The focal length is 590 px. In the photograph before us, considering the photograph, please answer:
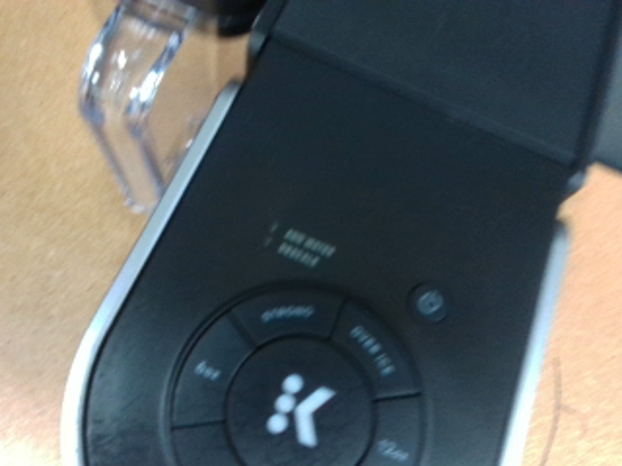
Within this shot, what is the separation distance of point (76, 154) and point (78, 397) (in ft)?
1.244

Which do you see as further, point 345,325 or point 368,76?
point 368,76

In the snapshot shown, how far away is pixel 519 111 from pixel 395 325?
0.088 metres

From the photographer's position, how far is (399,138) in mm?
191

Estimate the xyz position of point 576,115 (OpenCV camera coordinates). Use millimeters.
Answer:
(87, -40, 205)

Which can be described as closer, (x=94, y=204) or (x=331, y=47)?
(x=331, y=47)

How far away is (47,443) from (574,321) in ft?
1.385

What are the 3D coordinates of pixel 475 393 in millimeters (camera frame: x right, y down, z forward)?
(43, 45, 166)

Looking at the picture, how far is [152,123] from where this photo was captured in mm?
233

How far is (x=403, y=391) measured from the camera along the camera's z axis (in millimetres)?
161

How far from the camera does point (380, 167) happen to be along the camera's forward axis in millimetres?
186

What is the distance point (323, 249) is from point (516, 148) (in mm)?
75

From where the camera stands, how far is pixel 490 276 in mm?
178

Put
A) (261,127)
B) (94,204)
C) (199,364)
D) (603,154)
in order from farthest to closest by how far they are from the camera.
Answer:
(603,154) → (94,204) → (261,127) → (199,364)

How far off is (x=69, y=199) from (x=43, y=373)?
13.6 cm

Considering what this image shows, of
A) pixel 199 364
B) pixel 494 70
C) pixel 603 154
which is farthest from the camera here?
pixel 603 154

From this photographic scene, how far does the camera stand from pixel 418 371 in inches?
6.47

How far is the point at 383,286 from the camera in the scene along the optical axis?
17.2cm

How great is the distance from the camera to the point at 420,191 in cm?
18.5

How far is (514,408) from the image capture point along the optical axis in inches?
6.53

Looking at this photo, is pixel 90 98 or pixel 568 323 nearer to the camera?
pixel 90 98

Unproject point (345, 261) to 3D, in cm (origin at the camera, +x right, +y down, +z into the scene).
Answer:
(0.7, 0.8, 17.3)

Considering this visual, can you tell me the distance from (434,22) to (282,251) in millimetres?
102
